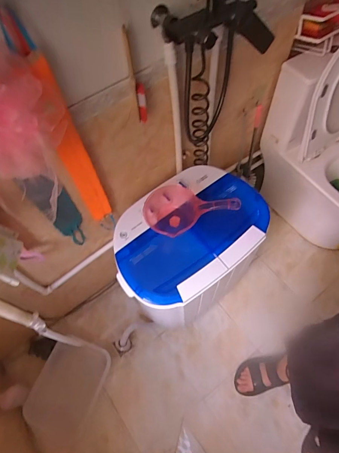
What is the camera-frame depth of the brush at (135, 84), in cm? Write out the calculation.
Opposite edges: (123, 24), (146, 121)
Actual span parallel to the image plane ≈ 22.1 cm
Span in the image = sqrt((146 - 123)^2 + (121 - 24)^2) = 100 px
Focal length ≈ 290 px
Depth = focal length * actual span / span in the image = 290 * 22.1 / 100 = 64.1 cm
